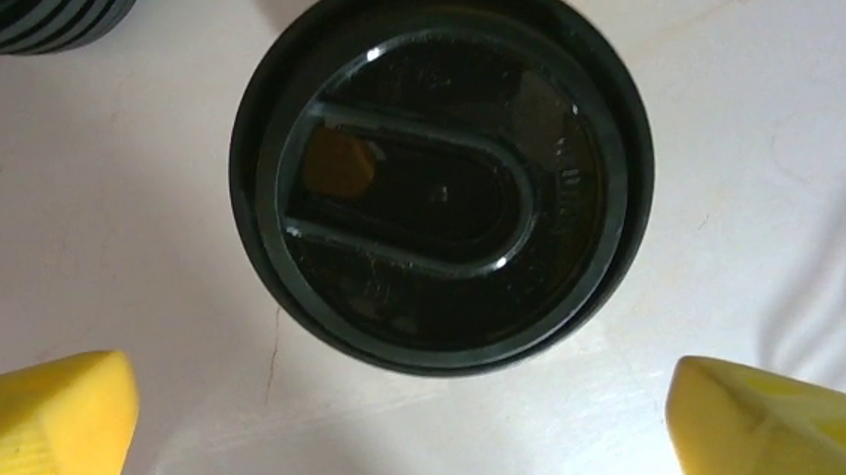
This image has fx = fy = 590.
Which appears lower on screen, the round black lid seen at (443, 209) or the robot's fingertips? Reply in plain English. The robot's fingertips are lower in the camera image.
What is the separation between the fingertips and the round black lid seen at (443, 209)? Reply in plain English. Distance from the fingertips to the round black lid seen at (443, 209): 3.5 cm.
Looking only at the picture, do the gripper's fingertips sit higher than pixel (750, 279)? No.
